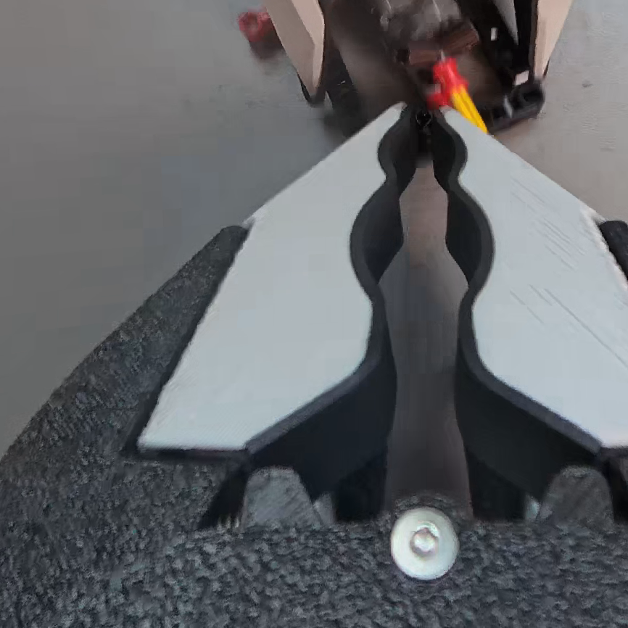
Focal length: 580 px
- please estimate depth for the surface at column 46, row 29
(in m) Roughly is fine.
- Depth: 0.19 m.
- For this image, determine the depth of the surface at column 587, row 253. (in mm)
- 83 mm from the camera.
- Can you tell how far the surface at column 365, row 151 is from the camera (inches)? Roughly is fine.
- The depth is 4 in.
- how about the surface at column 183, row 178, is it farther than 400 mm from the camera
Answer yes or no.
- No
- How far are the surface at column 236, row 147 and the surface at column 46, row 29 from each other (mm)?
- Best guess: 76 mm.
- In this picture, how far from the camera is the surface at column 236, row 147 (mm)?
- About 171 mm from the camera.
